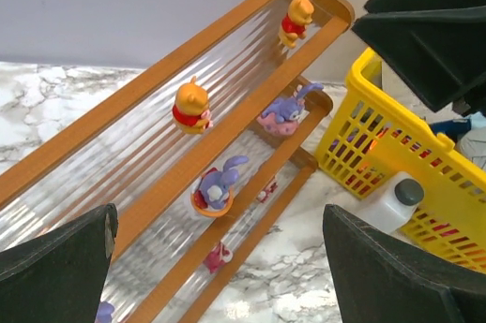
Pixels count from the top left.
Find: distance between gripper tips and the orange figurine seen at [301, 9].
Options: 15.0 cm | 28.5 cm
28.5 cm
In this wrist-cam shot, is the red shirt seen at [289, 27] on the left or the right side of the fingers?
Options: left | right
right
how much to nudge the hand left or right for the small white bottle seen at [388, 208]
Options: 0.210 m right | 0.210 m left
0.210 m right
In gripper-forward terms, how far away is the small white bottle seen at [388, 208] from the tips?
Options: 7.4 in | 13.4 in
7.4 in
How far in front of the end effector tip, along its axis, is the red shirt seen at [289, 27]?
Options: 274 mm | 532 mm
274 mm
